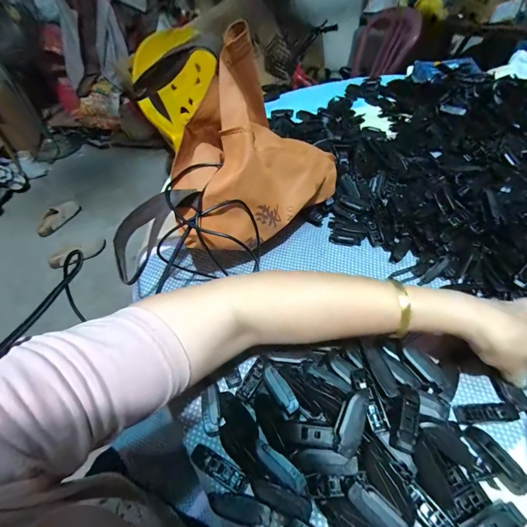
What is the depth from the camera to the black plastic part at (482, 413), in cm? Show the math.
Edge pixels: (454, 415), (518, 411)
True size parallel to the image plane ≈ 6.4 cm
Apparent size = √((518 − 454)² + (415 − 411)²) = 64 px
Focal length ≈ 300 px
Depth = focal length × true size / apparent size = 300 × 6.4 / 64 = 30.0 cm
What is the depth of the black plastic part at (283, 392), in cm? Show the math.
Edge pixels: (264, 367), (295, 411)
True size parallel to the image plane ≈ 5.3 cm
Apparent size = √((295 − 264)² + (411 − 367)²) = 54 px
Depth = focal length × true size / apparent size = 300 × 5.3 / 54 = 29.4 cm
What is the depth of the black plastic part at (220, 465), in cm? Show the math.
Edge pixels: (192, 451), (246, 488)
True size parallel to the image plane ≈ 6.0 cm
Apparent size = √((246 − 192)² + (488 − 451)²) = 65 px
Depth = focal length × true size / apparent size = 300 × 6.0 / 65 = 27.7 cm
